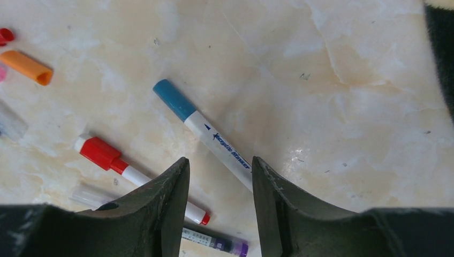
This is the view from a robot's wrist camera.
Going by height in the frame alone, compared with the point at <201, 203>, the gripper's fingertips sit higher.
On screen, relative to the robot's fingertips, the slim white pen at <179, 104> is higher.
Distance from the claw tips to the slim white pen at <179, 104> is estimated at 4.7 centimetres.
